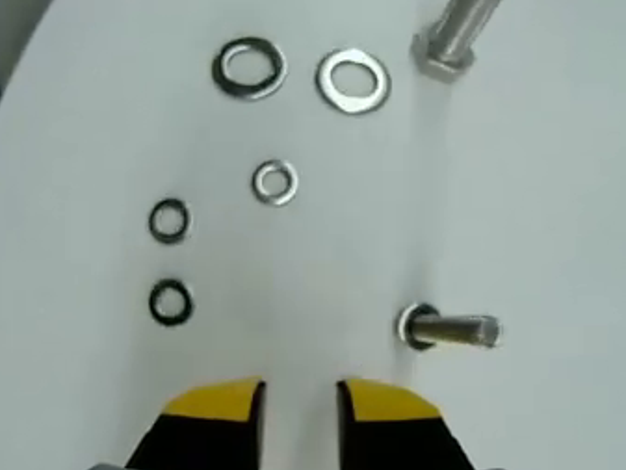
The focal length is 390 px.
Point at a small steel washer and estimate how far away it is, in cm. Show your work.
Pixel: (164, 285)
Edges: (170, 279), (170, 326)
Apparent size = 326 - 279 = 47 px
Actual size ≈ 1.9 cm
Distance from the camera = focal length · actual size / apparent size = 390 · 1.9 / 47 = 15.8 cm
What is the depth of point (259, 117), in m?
0.171
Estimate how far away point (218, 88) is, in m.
0.174
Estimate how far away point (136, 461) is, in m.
0.065
